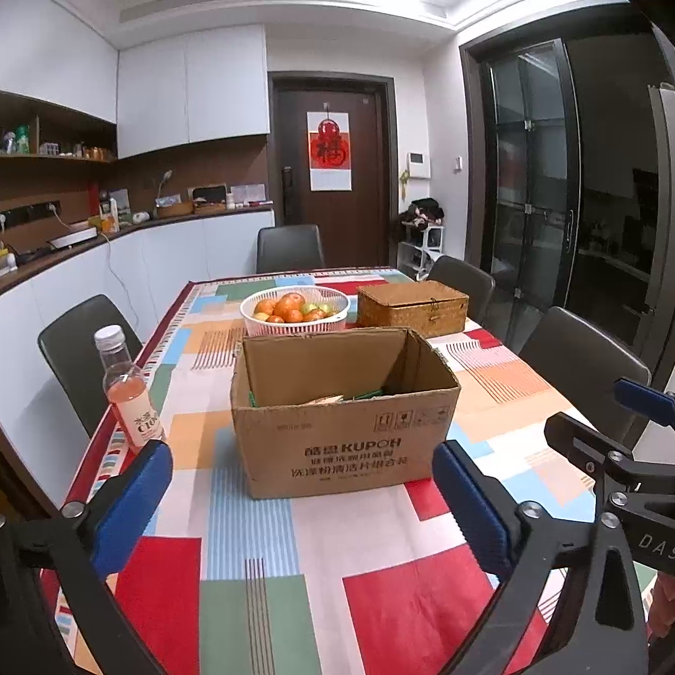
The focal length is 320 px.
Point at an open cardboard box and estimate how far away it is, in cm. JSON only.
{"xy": [342, 441], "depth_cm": 31.3}
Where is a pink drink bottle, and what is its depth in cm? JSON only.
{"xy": [130, 391], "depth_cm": 38.4}
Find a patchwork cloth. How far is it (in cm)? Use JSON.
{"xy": [285, 561], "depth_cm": 28.7}
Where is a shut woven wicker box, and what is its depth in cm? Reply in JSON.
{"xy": [413, 307], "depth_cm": 66.7}
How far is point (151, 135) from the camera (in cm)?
152.6
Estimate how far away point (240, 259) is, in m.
2.027
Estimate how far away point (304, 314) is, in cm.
73.5
